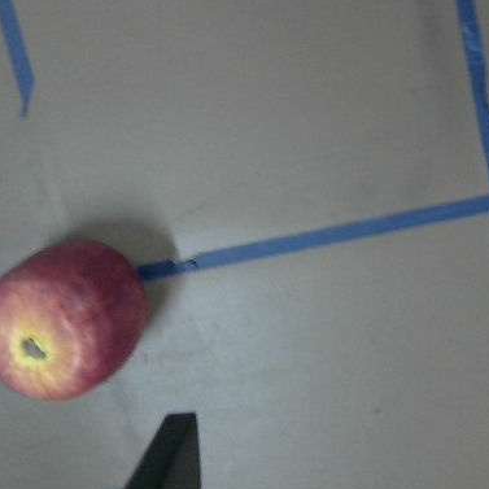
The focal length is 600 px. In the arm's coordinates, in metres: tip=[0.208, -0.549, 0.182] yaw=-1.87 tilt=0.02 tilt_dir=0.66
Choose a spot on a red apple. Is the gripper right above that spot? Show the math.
Red apple: at (61, 321)
Spot straight below the gripper: (361, 274)
Offset right in the picture ≈ -0.144 m
Offset up in the picture ≈ -0.006 m
Picture right, in the arm's axes = (cos(yaw), sin(yaw)) = (cos(-1.87), sin(-1.87)) = (-0.295, -0.956)
Picture up, in the arm's axes = (-sin(yaw), cos(yaw)) = (0.956, -0.295)
Move = offset right × picture right + offset up × picture up = -0.144 × (-0.295, -0.956) + (-0.006) × (0.956, -0.295) = (0.037, 0.139) m
Goal = tip + move = (0.208, -0.549) + (0.037, 0.139) = (0.245, -0.410) m
Distance to move = √(0.037² + 0.139²) = 0.144 m
Lined up (within 0.02 m)? 0.144 ≥ 0.02, so no
